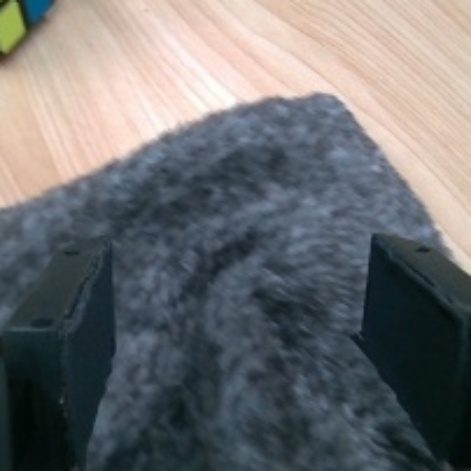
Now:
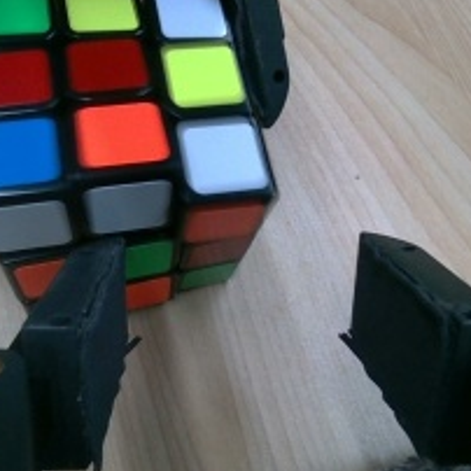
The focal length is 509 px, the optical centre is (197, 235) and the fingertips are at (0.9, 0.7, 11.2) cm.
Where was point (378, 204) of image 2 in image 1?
[169, 31]
